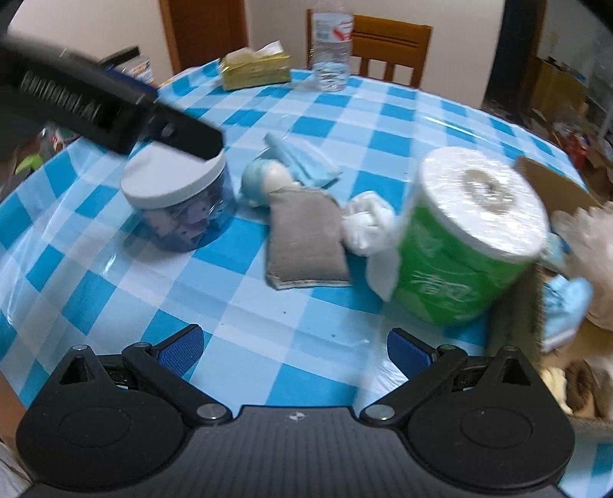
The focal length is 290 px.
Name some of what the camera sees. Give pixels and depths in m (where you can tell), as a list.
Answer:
- paper roll (471, 234): 0.125 m
- worktop (307, 115): 0.386 m
- cardboard box (548, 184)
- pouch (307, 238): 0.221 m

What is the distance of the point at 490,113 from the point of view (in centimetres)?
214.3

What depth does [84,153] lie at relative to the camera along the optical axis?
0.328 metres

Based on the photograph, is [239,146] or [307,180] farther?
[239,146]

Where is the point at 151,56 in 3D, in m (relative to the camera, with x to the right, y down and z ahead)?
(-0.714, -1.018, 0.992)

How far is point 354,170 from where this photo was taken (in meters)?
0.305

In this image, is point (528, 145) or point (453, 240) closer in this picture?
point (453, 240)

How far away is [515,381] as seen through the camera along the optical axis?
7.2cm

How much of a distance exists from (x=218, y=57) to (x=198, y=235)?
217.0 centimetres

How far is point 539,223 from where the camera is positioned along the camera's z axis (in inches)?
5.08

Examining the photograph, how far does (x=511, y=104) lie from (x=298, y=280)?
13.025 ft

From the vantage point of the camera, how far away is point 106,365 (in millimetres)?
80

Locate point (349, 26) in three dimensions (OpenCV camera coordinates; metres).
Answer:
(0.087, -0.391, 0.346)

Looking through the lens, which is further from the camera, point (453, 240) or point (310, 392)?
point (310, 392)

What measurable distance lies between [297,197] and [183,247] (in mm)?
109

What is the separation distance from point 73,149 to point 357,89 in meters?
0.498

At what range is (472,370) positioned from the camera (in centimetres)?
8.4

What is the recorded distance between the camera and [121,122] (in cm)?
6.4
